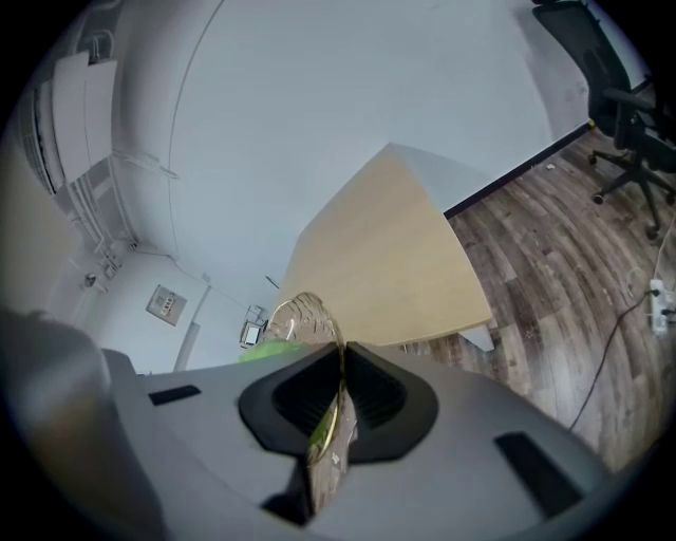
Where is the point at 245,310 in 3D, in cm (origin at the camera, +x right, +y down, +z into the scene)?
(-162.8, 71.7, 244.5)

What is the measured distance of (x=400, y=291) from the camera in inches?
11.14

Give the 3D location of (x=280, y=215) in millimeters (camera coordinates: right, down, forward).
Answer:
(-484, -427, 1199)

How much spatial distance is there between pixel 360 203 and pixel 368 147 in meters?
0.45

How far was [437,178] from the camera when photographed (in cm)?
84.9

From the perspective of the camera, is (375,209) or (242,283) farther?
(242,283)

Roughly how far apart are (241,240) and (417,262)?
1.66 m

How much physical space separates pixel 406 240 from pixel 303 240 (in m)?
0.89

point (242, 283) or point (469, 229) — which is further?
point (242, 283)

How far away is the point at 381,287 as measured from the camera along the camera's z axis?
32.7 centimetres

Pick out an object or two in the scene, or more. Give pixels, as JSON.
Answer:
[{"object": "small wall plate", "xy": [164, 304]}]

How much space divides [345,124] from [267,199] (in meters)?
0.75

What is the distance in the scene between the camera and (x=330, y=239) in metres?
0.71

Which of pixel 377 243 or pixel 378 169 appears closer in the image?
pixel 377 243

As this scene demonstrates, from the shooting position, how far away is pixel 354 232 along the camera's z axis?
546 millimetres

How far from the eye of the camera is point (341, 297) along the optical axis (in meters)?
0.42

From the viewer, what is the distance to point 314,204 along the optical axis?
1109 millimetres

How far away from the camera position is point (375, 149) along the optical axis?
30.82 inches
